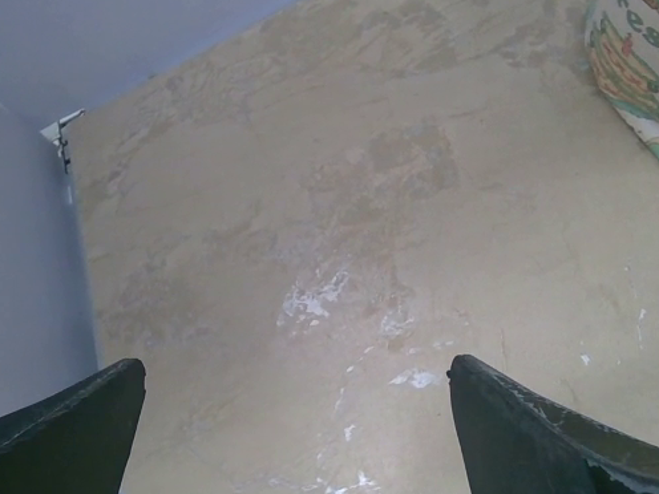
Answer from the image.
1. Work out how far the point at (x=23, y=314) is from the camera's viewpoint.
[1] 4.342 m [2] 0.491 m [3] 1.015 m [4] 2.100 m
[2]
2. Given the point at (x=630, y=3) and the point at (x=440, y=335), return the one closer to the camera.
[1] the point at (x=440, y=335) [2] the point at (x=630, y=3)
[2]
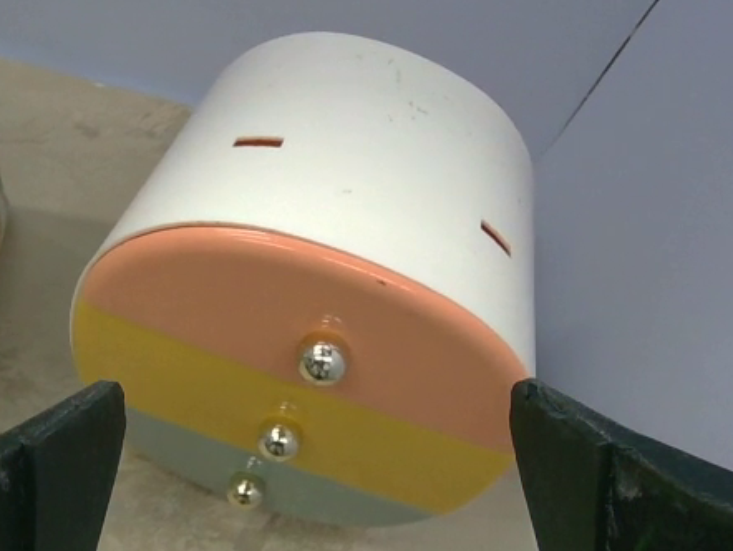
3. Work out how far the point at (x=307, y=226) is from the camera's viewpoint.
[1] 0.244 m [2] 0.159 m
[1]
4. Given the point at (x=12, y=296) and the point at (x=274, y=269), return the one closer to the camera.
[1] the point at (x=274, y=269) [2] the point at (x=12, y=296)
[1]
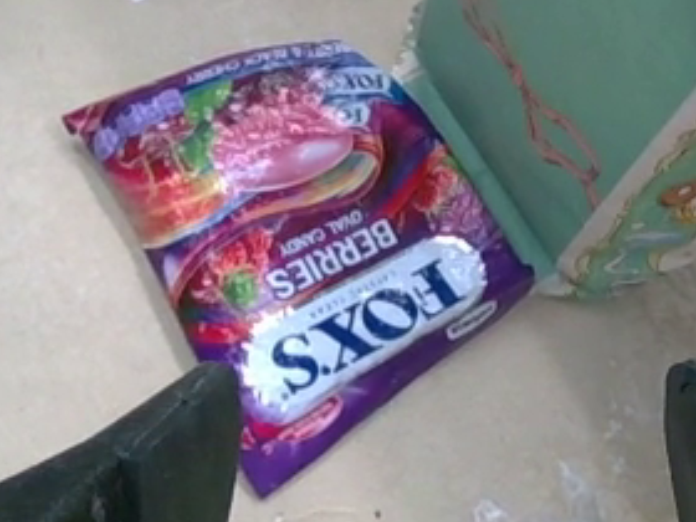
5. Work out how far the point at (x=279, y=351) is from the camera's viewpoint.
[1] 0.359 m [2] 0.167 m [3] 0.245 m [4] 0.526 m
[1]
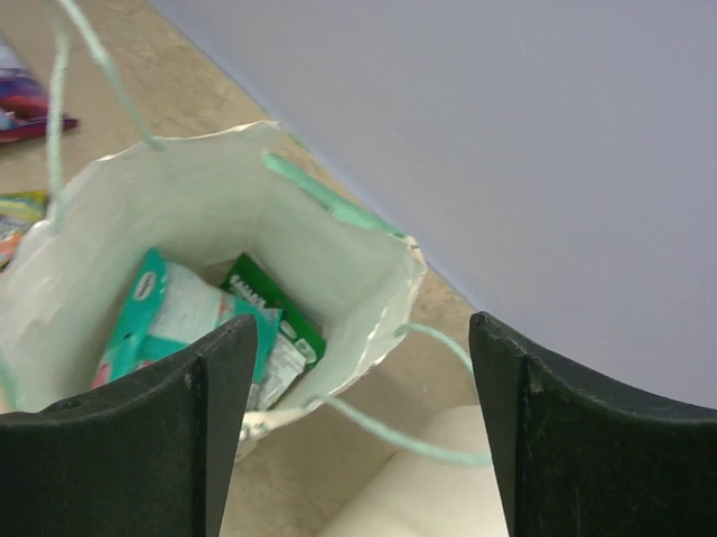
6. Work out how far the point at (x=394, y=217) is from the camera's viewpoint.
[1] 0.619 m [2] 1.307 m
[1]
